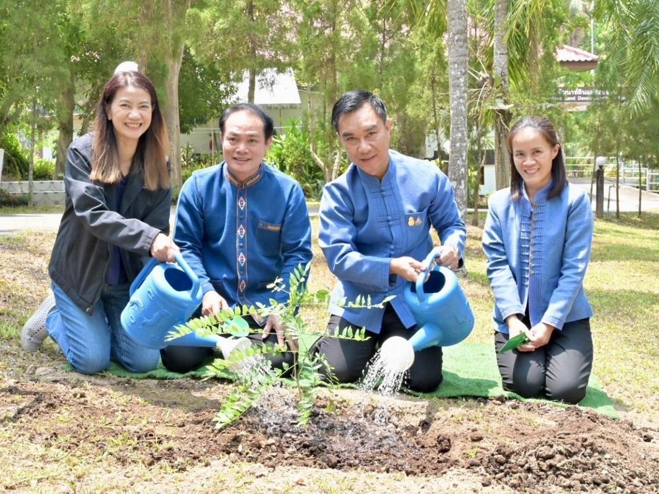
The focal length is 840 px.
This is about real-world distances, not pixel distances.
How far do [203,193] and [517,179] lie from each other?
5.22 ft

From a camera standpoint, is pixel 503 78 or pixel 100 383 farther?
pixel 503 78

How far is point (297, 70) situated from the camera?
1232 centimetres

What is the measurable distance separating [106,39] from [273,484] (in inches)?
683

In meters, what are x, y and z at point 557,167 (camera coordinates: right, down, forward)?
(1.12, -0.39, 4.13)

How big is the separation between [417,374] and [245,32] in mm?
8864

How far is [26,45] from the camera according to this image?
597 inches

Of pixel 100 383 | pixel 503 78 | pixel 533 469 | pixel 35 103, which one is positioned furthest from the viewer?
pixel 35 103

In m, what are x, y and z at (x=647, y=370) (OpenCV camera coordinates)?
(1.83, 0.71, 4.87)

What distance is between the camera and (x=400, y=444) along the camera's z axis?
10.8 ft

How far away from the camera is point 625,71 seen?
727 inches

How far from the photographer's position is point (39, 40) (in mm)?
15281

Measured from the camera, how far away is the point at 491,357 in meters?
4.90

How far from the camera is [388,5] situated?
1192 centimetres

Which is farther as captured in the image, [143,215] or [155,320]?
[143,215]

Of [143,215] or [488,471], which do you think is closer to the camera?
[488,471]

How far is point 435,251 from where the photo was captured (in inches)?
142

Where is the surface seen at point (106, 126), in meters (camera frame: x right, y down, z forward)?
(-1.05, -0.56, 3.92)

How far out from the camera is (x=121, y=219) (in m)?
3.75

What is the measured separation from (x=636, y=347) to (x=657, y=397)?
1.38 m

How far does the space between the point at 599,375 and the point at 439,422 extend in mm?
1508

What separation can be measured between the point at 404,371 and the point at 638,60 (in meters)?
13.4

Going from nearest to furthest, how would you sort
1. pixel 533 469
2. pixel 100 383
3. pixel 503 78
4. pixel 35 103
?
pixel 533 469, pixel 100 383, pixel 503 78, pixel 35 103
